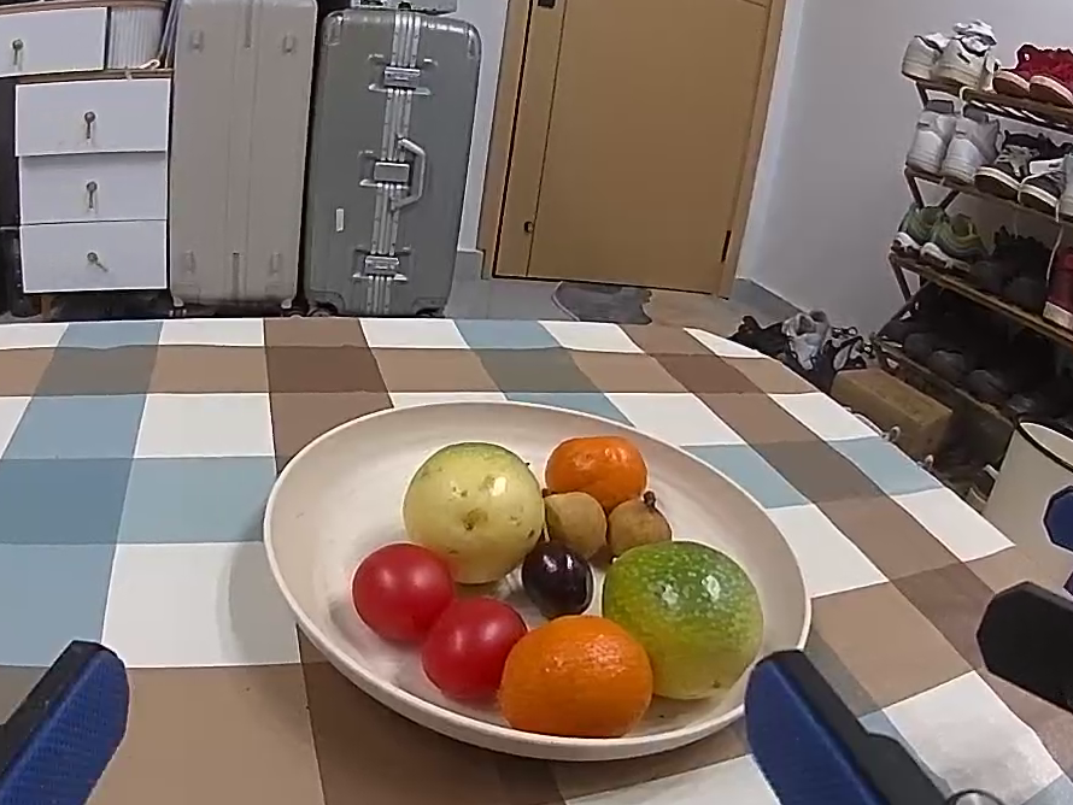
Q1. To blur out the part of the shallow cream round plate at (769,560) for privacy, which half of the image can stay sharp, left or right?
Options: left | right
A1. left

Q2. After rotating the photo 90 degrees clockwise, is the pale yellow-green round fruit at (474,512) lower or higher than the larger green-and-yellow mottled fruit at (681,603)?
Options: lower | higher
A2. higher

